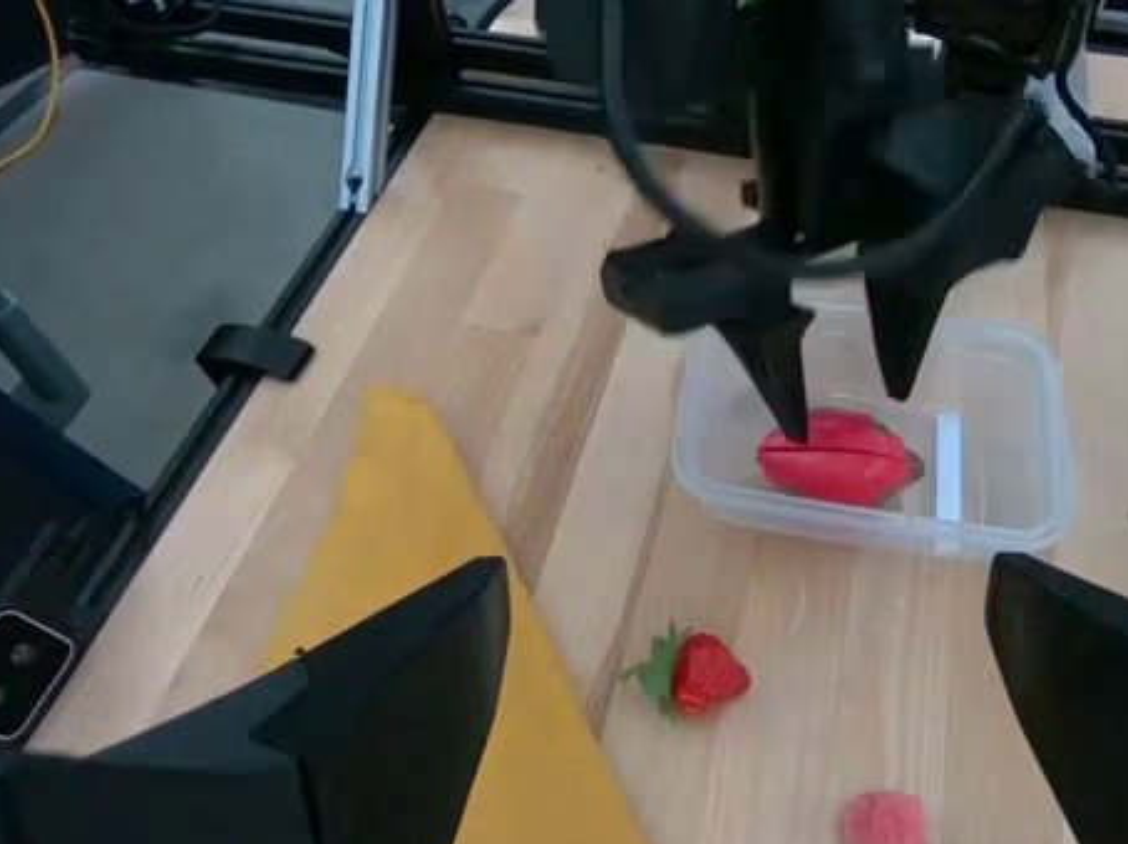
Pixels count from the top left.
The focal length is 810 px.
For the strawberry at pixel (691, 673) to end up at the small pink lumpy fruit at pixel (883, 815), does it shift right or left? right
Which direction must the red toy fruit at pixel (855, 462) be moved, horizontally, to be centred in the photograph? left
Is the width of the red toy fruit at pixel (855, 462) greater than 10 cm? nope
